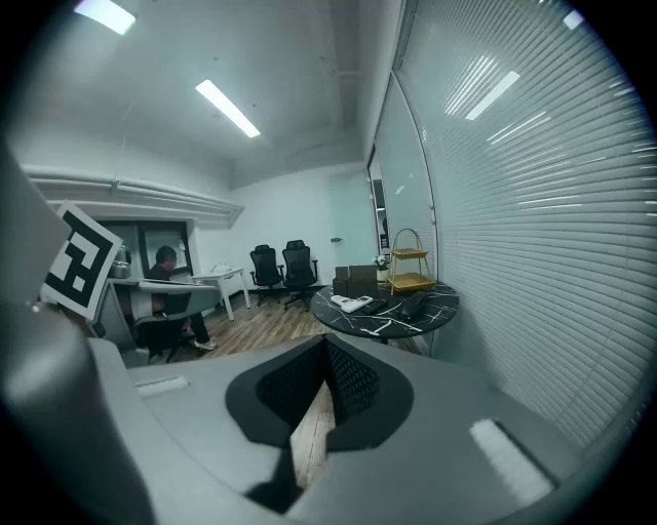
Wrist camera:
| the spot at pixel 224,331 camera depth | 6.0 feet |
| the spot at pixel 268,273 camera depth | 9.7 feet |
| the spot at pixel 247,325 camera depth | 6.6 feet |
| the spot at pixel 206,193 camera depth | 8.0 feet |
| the spot at pixel 220,342 camera depth | 5.2 feet |
